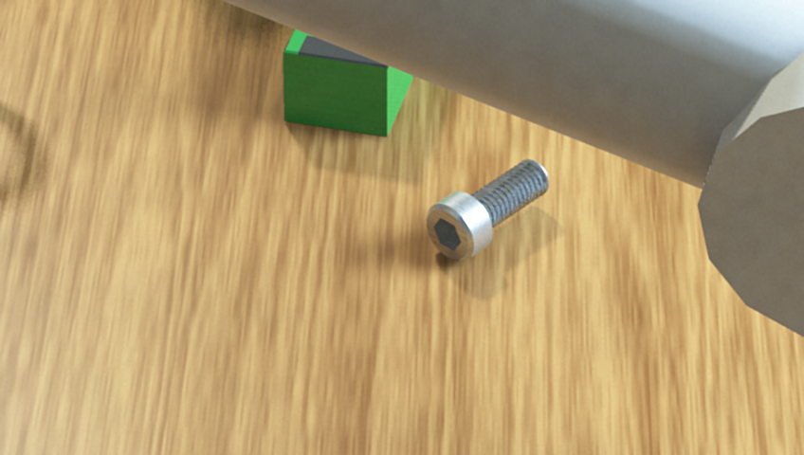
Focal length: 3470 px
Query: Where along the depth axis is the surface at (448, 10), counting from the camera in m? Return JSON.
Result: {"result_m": 0.98}
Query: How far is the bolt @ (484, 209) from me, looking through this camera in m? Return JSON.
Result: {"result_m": 1.33}
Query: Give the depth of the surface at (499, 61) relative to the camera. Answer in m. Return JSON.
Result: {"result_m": 0.99}
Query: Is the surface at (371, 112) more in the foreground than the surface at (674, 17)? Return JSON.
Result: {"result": false}
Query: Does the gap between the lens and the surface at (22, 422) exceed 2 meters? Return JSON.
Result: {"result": false}
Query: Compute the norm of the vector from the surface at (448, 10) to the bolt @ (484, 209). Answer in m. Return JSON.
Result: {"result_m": 0.36}
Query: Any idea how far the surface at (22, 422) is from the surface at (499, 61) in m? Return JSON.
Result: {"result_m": 0.35}
